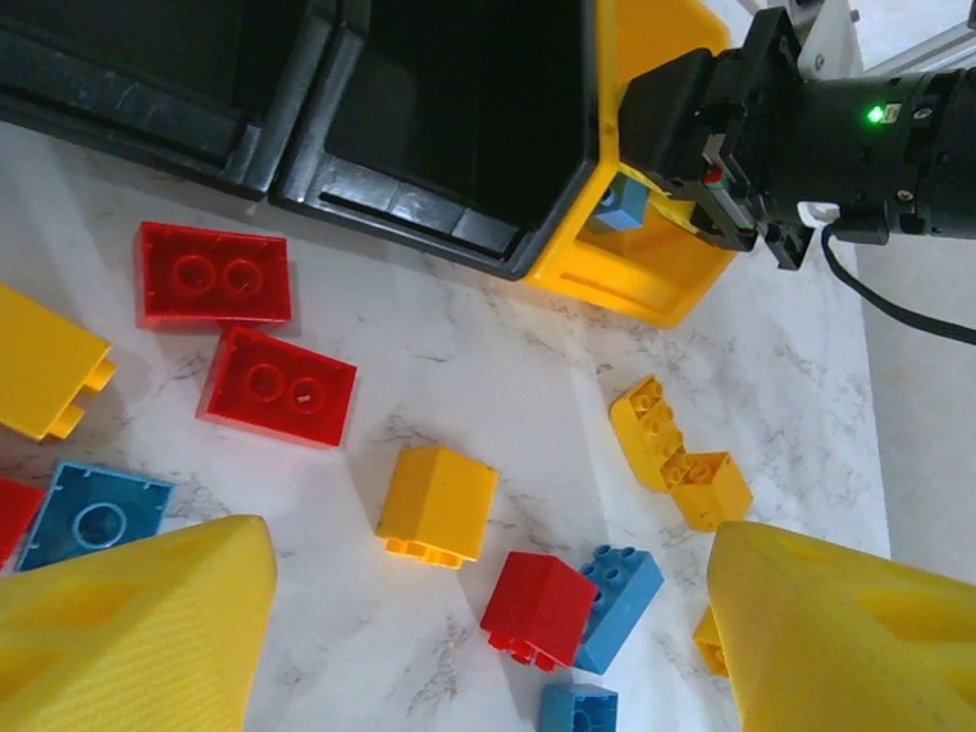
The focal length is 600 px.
### Horizontal direction for moving the blue brick at (621, 586) to the black bins at (459, 107)? (left/right)
left

### Relative to the yellow brick at (439, 505), is the gripper positioned on the left or the right in this image?
right

### To get the black bins at (459, 107) to the yellow brick at (439, 505), which way does it have to go in the frame: down or up?
down

### Picture-wise, does getting the black bins at (459, 107) to the blue brick at (621, 586) require moving it down or up?
down

### Hey, is the red brick at (537, 609) off to the left of your fingertips? Reply YES or NO.
NO.

### Answer up or down. In the frame, which way is the red brick at (537, 609) from the black bins at (459, 107)?
down

